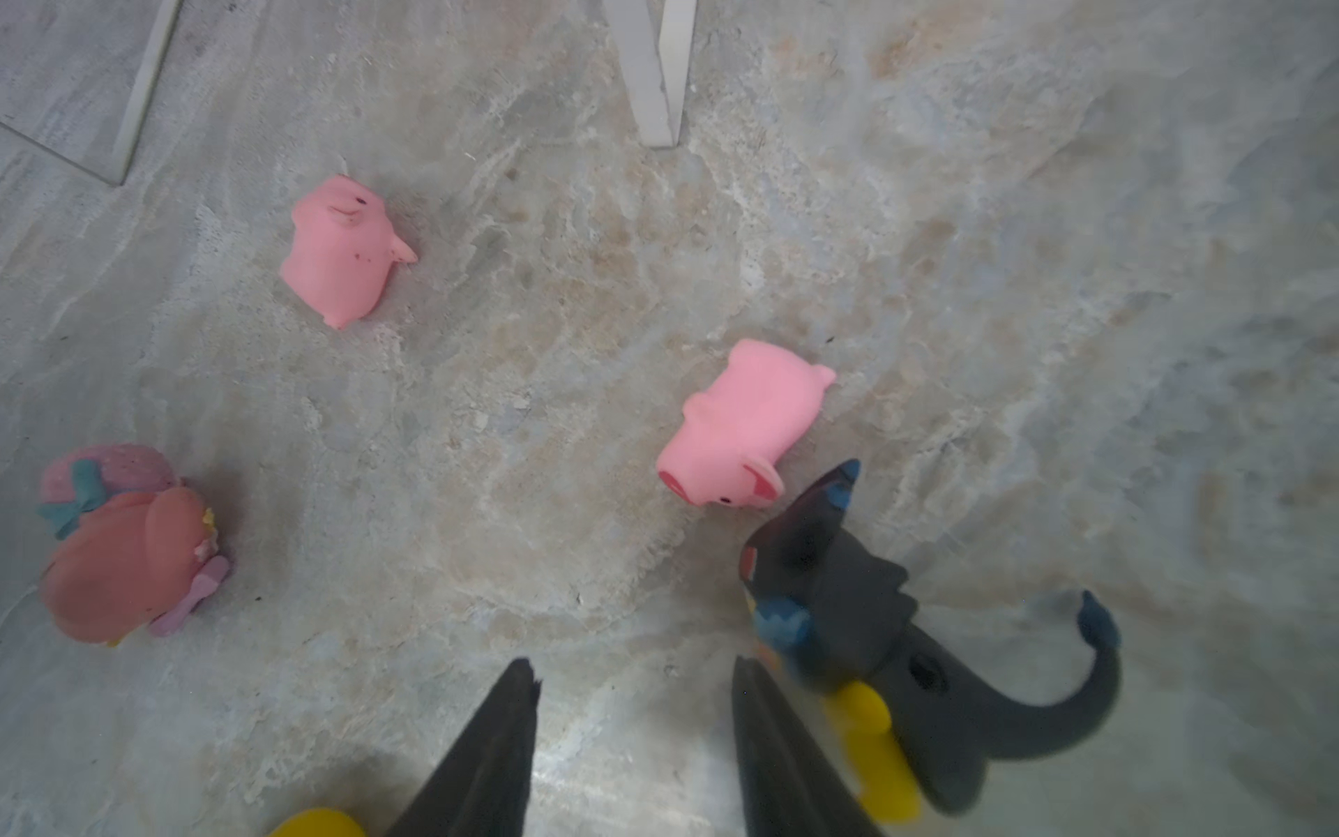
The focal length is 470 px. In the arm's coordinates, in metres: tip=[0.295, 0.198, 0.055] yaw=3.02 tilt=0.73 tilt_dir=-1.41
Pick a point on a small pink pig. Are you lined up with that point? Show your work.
Small pink pig: pixel (755, 411)
Spot straight below the gripper: (678, 642)
Error right in the image ≈ 0.024 m
Error up in the image ≈ 0.056 m
Image right, in the arm's axes = (cos(yaw), sin(yaw)) = (cos(3.02), sin(3.02)) = (-0.993, 0.121)
Image up, in the arm's axes = (-sin(yaw), cos(yaw)) = (-0.121, -0.993)
Move = error right · image right + error up · image up = 0.024 · (-0.993, 0.121) + 0.056 · (-0.121, -0.993) = (-0.031, -0.053) m
Target = tip + move = (0.295, 0.198) + (-0.031, -0.053) = (0.264, 0.145) m
Length of the move = √((-0.031)² + (-0.053)²) = 0.061 m
Lined up (within 0.02 m)? 0.061 ≥ 0.02, so no
